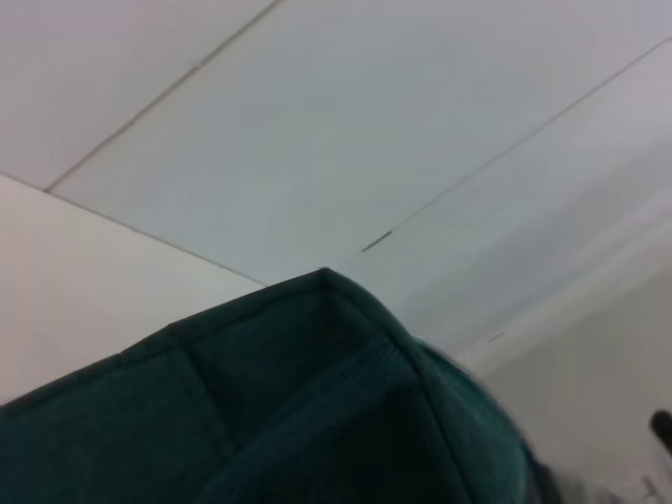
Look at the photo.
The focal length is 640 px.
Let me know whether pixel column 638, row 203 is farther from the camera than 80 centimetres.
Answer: Yes
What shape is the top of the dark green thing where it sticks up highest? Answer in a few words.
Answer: A blunt, angled peak
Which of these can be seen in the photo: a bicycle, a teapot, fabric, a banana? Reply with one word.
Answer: Fabric
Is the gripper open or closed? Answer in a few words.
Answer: Can't tell from this view
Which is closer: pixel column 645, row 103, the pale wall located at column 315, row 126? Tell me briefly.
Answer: Going with the pale wall located at column 315, row 126.
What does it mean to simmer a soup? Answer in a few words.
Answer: Cook it just below boiling
